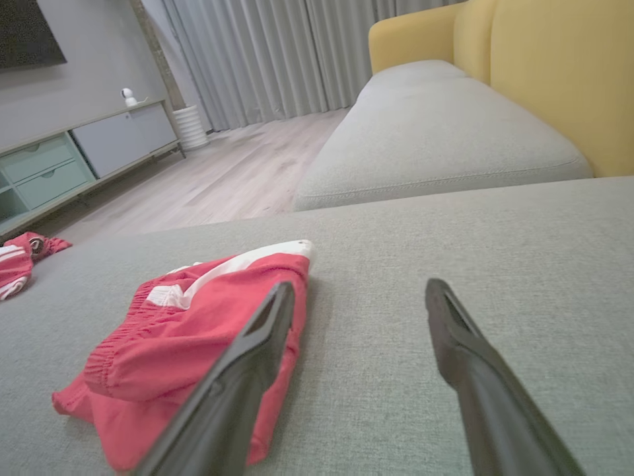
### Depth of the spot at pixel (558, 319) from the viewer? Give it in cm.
I'd estimate 19.1 centimeters.

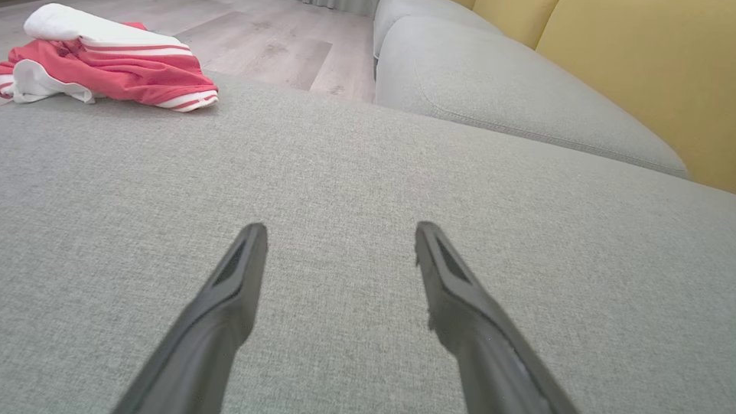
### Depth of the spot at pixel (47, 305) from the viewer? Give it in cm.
I'd estimate 16.2 centimeters.

